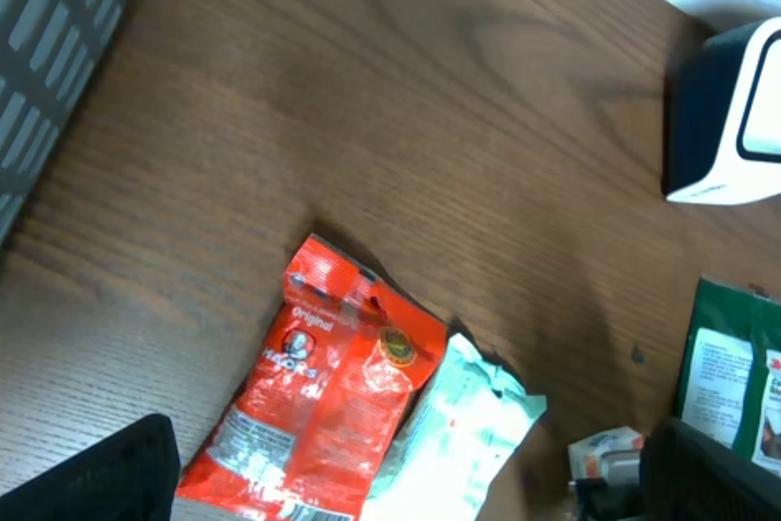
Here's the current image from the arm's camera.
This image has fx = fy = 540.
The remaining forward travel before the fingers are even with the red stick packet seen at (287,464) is 5.7 inches.
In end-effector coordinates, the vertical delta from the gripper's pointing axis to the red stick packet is 6.4 inches down.
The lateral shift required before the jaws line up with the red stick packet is 2.6 inches left.
